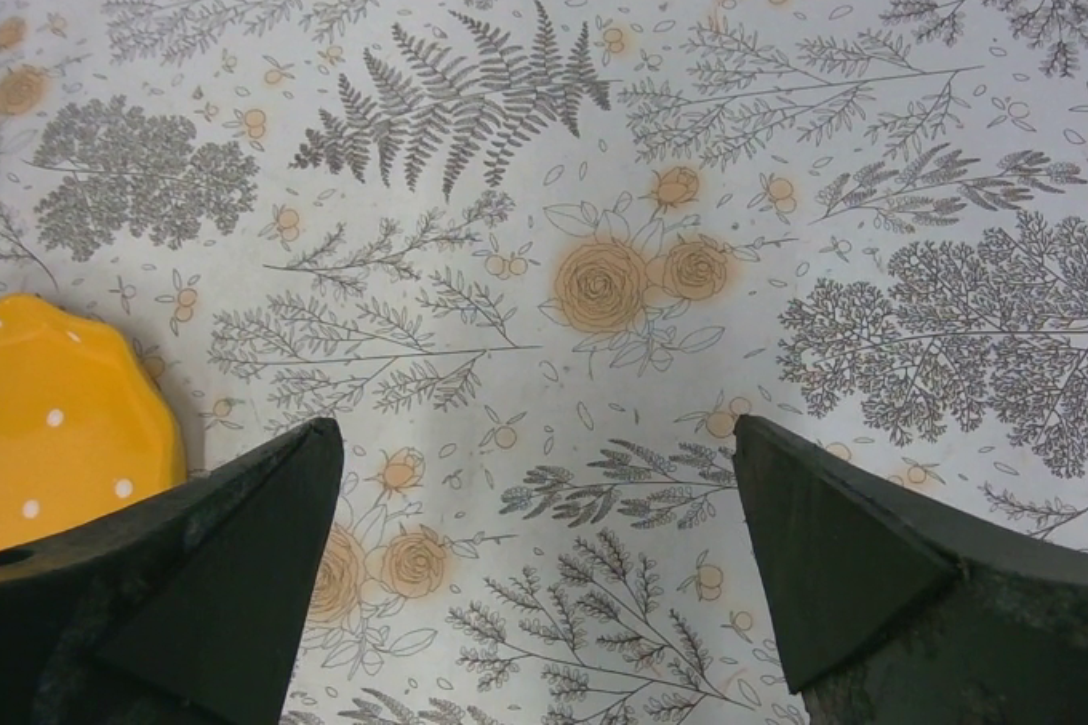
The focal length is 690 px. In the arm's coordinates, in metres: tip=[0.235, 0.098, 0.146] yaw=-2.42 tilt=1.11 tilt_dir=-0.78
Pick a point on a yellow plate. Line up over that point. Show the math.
Yellow plate: pixel (16, 432)
Spot straight below the gripper: (589, 472)
Error right in the image ≈ -0.263 m
Error up in the image ≈ 0.018 m
Image right, in the arm's axes = (cos(yaw), sin(yaw)) = (cos(-2.42), sin(-2.42)) = (-0.751, -0.661)
Image up, in the arm's axes = (-sin(yaw), cos(yaw)) = (0.661, -0.751)
Move = error right × image right + error up × image up = -0.263 × (-0.751, -0.661) + 0.018 × (0.661, -0.751) = (0.209, 0.160) m
New position = tip + move = (0.235, 0.098) + (0.209, 0.160) = (0.444, 0.258) m
Length of the move = √(0.209² + 0.160²) = 0.263 m
Lined up to begin with (within 0.02 m)? 0.263 ≥ 0.02, so no
